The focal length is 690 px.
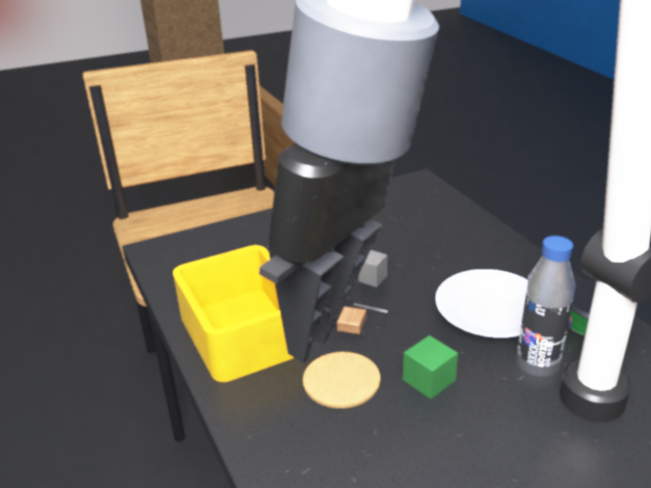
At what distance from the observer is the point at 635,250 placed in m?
0.605

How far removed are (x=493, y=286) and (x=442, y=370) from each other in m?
0.206

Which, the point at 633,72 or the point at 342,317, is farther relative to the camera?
the point at 342,317

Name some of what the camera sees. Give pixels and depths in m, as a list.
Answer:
- cube (430, 367): 0.730 m
- bin (229, 303): 0.904 m
- bottle (546, 309): 0.721 m

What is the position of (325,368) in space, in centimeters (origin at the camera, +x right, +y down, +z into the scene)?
(0.0, 14.1, 79.1)

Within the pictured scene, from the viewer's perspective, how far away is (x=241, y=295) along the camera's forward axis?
0.918 m

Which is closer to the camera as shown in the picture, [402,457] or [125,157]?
[402,457]

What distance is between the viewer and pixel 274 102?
9.300 feet

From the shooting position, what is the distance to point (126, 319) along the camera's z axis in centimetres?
225.9

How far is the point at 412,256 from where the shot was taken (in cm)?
98.8

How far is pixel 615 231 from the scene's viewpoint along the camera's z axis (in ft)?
1.970

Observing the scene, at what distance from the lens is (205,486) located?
5.543ft

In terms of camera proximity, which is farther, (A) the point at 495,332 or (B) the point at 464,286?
(B) the point at 464,286

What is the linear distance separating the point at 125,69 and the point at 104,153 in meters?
0.217

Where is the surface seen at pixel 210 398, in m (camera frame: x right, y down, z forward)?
(-0.125, 0.168, 0.765)

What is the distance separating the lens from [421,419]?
0.723 meters

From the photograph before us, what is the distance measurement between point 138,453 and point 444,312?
3.968 feet

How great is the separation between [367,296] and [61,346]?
152.7 cm
